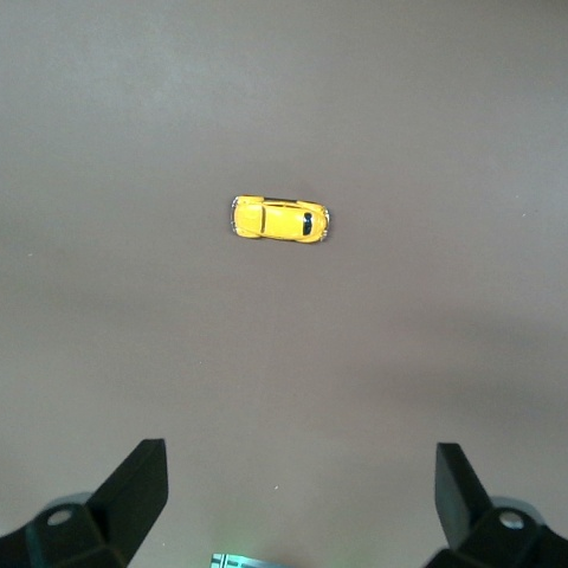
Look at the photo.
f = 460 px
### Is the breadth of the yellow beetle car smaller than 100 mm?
yes

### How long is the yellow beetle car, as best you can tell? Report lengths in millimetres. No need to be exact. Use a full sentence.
The overall length of the yellow beetle car works out to 109 mm.

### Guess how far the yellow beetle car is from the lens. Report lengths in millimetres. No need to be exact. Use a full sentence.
Relative to the camera, the yellow beetle car sits at a depth of 509 mm.

